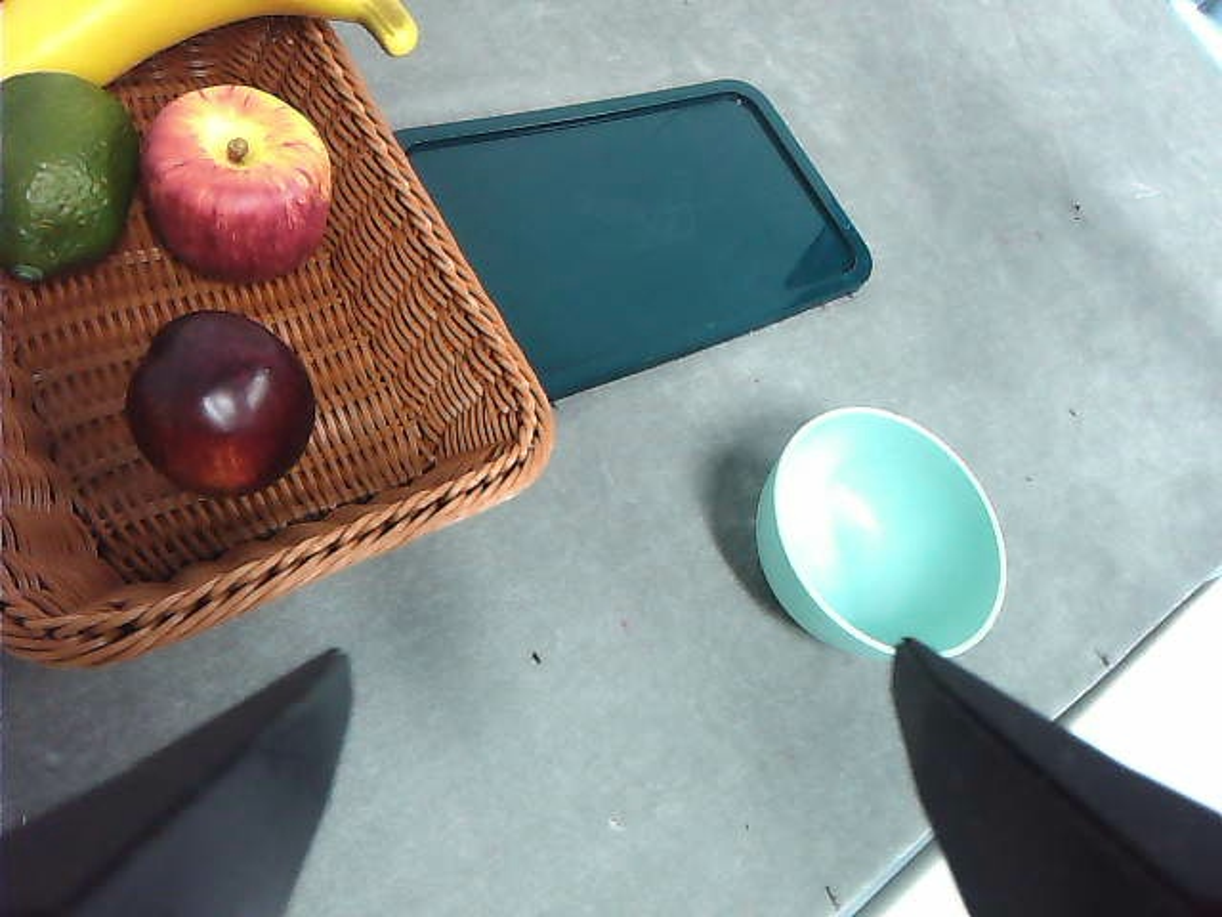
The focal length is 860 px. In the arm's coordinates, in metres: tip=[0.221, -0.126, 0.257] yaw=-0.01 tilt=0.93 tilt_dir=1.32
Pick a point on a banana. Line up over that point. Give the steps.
Banana: pixel (96, 39)
Going straight down, the gripper lands at: (431, 859)
Offset right in the image ≈ -0.172 m
Offset up in the image ≈ 0.280 m
Image right, in the arm's axes = (cos(yaw), sin(yaw)) = (cos(-0.01), sin(-0.01)) = (1.000, -0.010)
Image up, in the arm's axes = (-sin(yaw), cos(yaw)) = (0.010, 1.000)
Move = offset right × image right + offset up × image up = -0.172 × (1.000, -0.010) + 0.280 × (0.010, 1.000) = (-0.169, 0.282) m
New position = tip + move = (0.221, -0.126) + (-0.169, 0.282) = (0.052, 0.156) m
Length of the move = √((-0.169)² + 0.282²) = 0.329 m
Lined up before the move (within 0.02 m)? 0.329 ≥ 0.02, so no
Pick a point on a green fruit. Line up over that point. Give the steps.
Green fruit: pixel (69, 167)
Going straight down, the gripper lands at: (431, 859)
Offset right in the image ≈ -0.163 m
Offset up in the image ≈ 0.216 m
Image right, in the arm's axes = (cos(yaw), sin(yaw)) = (cos(-0.01), sin(-0.01)) = (1.000, -0.010)
Image up, in the arm's axes = (-sin(yaw), cos(yaw)) = (0.010, 1.000)
Move = offset right × image right + offset up × image up = -0.163 × (1.000, -0.010) + 0.216 × (0.010, 1.000) = (-0.161, 0.218) m
New position = tip + move = (0.221, -0.126) + (-0.161, 0.218) = (0.060, 0.092) m
Length of the move = √((-0.161)² + 0.218²) = 0.271 m
Lined up before the move (within 0.02 m)? 0.271 ≥ 0.02, so no
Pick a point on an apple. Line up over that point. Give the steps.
Apple: pixel (235, 163)
Going straight down, the gripper lands at: (431, 859)
Offset right in the image ≈ -0.108 m
Offset up in the image ≈ 0.225 m
Image right, in the arm's axes = (cos(yaw), sin(yaw)) = (cos(-0.01), sin(-0.01)) = (1.000, -0.010)
Image up, in the arm's axes = (-sin(yaw), cos(yaw)) = (0.010, 1.000)
Move = offset right × image right + offset up × image up = -0.108 × (1.000, -0.010) + 0.225 × (0.010, 1.000) = (-0.106, 0.226) m
New position = tip + move = (0.221, -0.126) + (-0.106, 0.226) = (0.115, 0.100) m
Length of the move = √((-0.106)² + 0.226²) = 0.250 m
Lined up before the move (within 0.02 m)? 0.250 ≥ 0.02, so no
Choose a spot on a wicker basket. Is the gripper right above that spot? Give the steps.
Wicker basket: pixel (125, 564)
Going straight down, the gripper lands at: (431, 859)
Offset right in the image ≈ -0.123 m
Offset up in the image ≈ 0.093 m
Image right, in the arm's axes = (cos(yaw), sin(yaw)) = (cos(-0.01), sin(-0.01)) = (1.000, -0.010)
Image up, in the arm's axes = (-sin(yaw), cos(yaw)) = (0.010, 1.000)
Move = offset right × image right + offset up × image up = -0.123 × (1.000, -0.010) + 0.093 × (0.010, 1.000) = (-0.122, 0.094) m
New position = tip + move = (0.221, -0.126) + (-0.122, 0.094) = (0.099, -0.032) m
Length of the move = √((-0.122)² + 0.094²) = 0.154 m
Lined up (within 0.02 m)? 0.154 ≥ 0.02, so no
